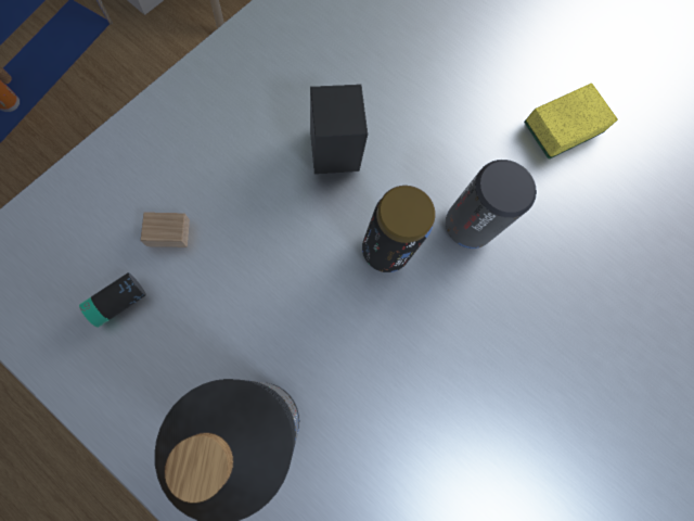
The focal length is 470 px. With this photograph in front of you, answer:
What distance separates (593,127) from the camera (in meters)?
0.626

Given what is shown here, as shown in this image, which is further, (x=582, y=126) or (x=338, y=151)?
(x=582, y=126)

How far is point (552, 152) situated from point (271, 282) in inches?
16.01

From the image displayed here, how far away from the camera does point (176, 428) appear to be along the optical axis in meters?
0.281

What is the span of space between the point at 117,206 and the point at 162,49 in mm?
1316

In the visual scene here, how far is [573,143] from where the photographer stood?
2.057 feet

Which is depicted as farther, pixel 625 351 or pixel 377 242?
pixel 625 351

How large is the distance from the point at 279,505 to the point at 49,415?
1128 mm

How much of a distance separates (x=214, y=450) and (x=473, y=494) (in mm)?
397

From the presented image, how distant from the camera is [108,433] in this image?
1.694ft

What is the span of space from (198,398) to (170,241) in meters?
0.299

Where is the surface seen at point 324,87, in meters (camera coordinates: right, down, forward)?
(-0.025, -0.197, 0.539)

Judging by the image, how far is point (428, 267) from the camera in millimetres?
593

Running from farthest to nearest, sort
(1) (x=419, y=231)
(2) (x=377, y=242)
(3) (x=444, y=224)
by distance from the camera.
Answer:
1. (3) (x=444, y=224)
2. (2) (x=377, y=242)
3. (1) (x=419, y=231)

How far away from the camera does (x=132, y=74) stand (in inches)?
63.84

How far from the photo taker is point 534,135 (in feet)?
2.130

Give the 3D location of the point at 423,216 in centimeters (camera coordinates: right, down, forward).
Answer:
(7.5, -4.3, 46.5)

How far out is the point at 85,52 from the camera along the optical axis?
5.345ft

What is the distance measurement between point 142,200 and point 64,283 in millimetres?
132

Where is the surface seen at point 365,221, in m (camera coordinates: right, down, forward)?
(0.024, -0.049, 0.602)

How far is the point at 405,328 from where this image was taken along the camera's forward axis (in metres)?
0.571

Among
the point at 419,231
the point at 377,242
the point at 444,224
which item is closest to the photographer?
the point at 419,231
